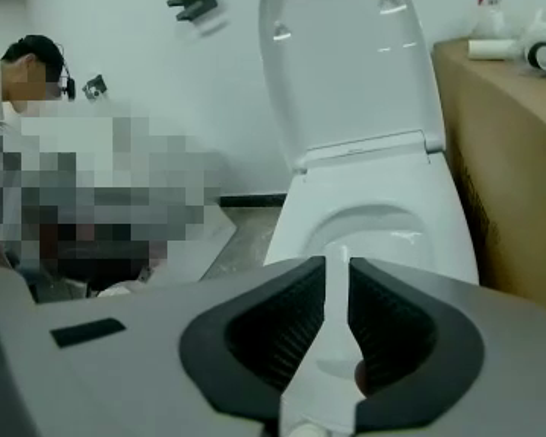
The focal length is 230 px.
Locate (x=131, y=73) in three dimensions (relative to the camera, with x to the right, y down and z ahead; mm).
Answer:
(-861, -740, 1106)

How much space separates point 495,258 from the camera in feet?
0.79

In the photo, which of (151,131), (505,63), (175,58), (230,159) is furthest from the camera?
(151,131)

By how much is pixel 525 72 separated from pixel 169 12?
1.24 metres

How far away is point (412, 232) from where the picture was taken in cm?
47.6

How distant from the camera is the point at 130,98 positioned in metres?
1.26

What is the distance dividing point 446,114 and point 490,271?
0.38m

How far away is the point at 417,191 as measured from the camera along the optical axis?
375 millimetres

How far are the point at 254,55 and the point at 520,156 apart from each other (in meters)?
0.88

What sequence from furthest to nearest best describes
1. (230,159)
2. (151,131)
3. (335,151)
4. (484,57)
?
1. (151,131)
2. (230,159)
3. (335,151)
4. (484,57)

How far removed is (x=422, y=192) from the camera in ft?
1.20

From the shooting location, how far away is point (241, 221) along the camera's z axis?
1.35m

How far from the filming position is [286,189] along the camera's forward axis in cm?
120.0

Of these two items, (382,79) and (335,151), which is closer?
(382,79)

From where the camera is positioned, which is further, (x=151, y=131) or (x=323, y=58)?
(x=151, y=131)

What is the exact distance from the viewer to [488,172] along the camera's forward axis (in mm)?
231

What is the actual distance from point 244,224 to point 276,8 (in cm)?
106.5

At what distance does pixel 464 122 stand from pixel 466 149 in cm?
5.5

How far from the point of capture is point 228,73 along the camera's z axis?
844 mm

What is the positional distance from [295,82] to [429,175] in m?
0.38

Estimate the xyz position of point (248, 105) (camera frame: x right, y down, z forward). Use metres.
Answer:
(-0.122, -0.467, 0.917)

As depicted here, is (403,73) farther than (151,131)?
No

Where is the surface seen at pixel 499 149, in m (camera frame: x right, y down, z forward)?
(0.277, -0.067, 0.187)
